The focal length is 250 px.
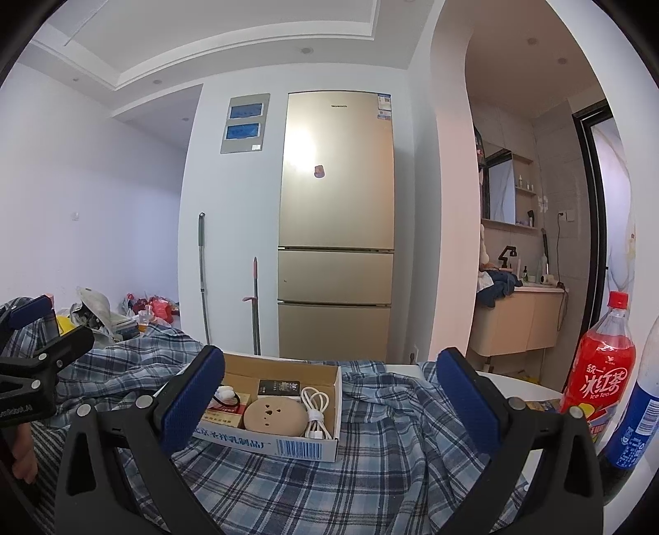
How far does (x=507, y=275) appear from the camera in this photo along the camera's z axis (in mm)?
1140

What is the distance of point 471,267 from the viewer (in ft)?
3.836

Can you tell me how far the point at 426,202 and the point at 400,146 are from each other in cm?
50.6

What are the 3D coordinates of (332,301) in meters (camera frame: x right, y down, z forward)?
(0.017, 0.120, 1.138)

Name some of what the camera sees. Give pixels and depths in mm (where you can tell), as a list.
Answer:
- red bottle (599, 383)
- refrigerator (336, 222): 1105 mm

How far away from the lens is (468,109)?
3.501 feet

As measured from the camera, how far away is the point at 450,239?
1.162 m

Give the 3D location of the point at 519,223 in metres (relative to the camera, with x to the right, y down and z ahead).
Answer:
(1.472, -0.395, 1.513)

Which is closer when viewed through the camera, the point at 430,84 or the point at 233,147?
the point at 430,84

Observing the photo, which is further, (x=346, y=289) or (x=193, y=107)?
(x=193, y=107)

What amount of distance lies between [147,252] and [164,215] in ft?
1.941

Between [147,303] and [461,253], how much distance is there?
310.5 centimetres

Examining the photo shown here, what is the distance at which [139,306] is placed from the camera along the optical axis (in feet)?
7.532

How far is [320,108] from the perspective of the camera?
1.047 metres

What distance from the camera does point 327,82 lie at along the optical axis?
1507 millimetres

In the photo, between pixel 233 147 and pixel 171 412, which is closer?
pixel 171 412

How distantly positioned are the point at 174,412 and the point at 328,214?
1.089m

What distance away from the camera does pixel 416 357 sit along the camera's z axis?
1415 mm
